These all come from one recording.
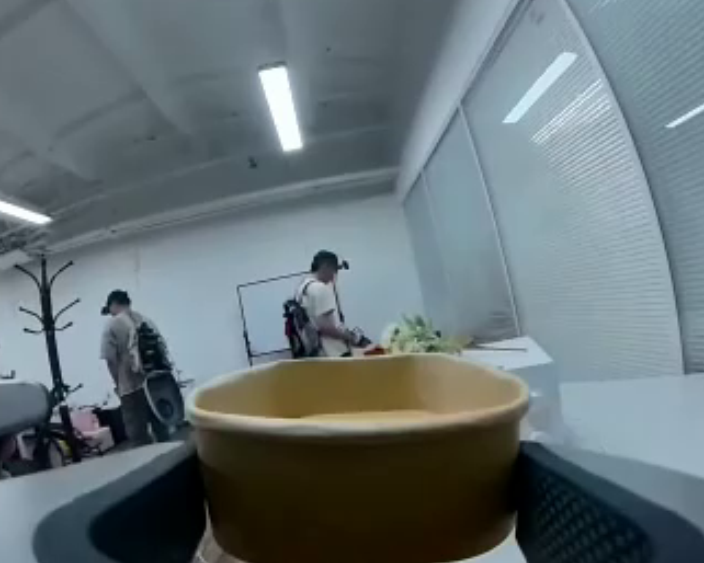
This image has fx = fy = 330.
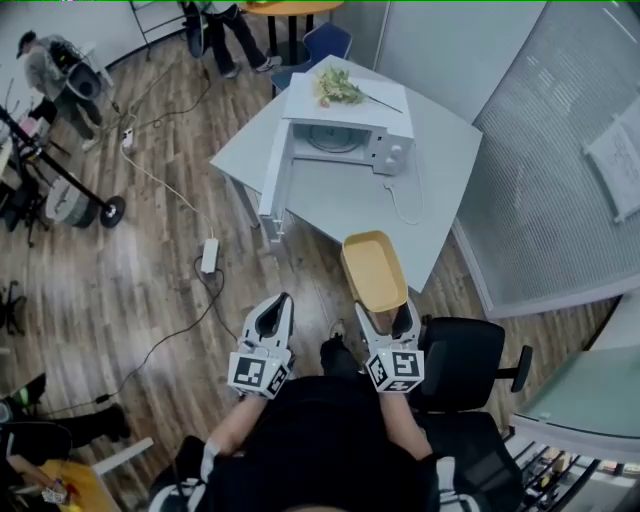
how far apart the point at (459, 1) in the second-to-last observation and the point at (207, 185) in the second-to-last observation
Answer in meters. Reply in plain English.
The vector from the point at (459, 1) in the second-to-last observation to the point at (207, 185) in the second-to-last observation has a length of 3.95 meters.
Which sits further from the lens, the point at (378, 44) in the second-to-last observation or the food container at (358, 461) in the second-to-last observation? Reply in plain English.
Comparing how far the food container at (358, 461) in the second-to-last observation and the point at (378, 44) in the second-to-last observation are from the camera, the farther is the point at (378, 44) in the second-to-last observation.
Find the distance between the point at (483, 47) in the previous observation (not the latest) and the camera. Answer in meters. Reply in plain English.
The distance between the lens and the point at (483, 47) in the previous observation (not the latest) is 1.66 meters.
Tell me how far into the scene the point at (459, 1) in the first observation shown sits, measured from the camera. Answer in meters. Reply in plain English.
The distance from the camera to the point at (459, 1) in the first observation shown comes out to 1.72 meters.
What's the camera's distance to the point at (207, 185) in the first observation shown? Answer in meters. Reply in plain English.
The depth of the point at (207, 185) in the first observation shown is 4.51 meters.
